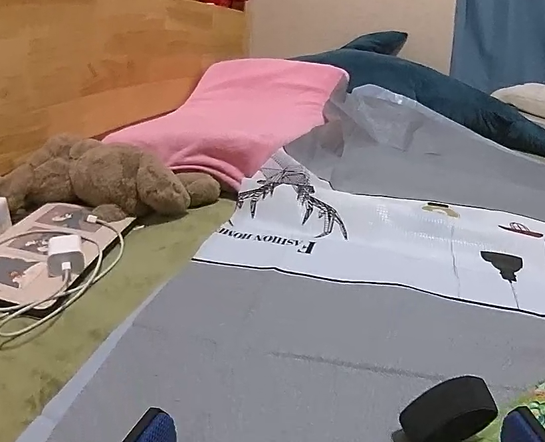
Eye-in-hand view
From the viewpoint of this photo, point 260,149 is 25.0in away.
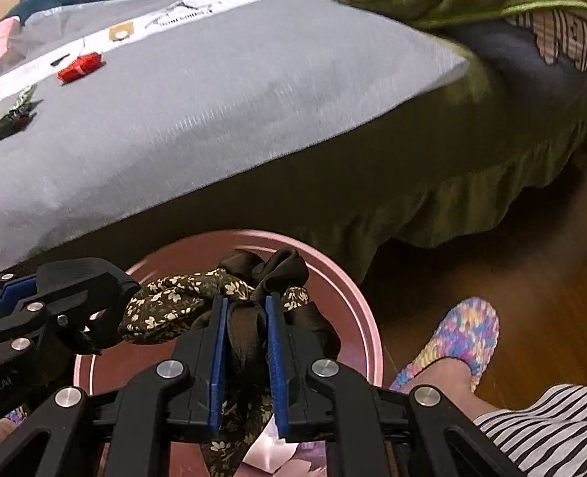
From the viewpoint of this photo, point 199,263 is 12.3in away.
